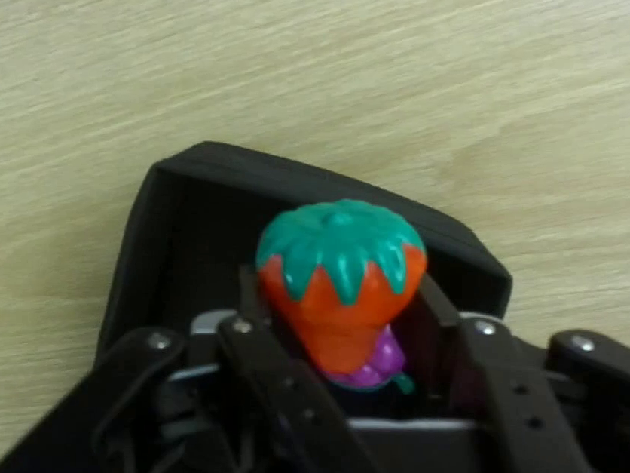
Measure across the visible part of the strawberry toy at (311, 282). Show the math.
Actual span ≈ 4.0 cm
Endpoints: (258, 270), (406, 306)
Span in pixels = √((406 − 258)² + (306 − 270)²) = 152 px
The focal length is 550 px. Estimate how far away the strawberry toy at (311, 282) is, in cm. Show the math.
Depth = focal length × actual span / span in pixels = 550 × 4.0 / 152 = 14.5 cm
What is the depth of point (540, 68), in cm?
22.8
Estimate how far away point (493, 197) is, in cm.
24.3
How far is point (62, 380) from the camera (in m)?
0.304
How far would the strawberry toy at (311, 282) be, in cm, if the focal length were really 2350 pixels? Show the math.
Depth = focal length × actual span / span in pixels = 2350 × 4.0 / 152 = 61.8 cm
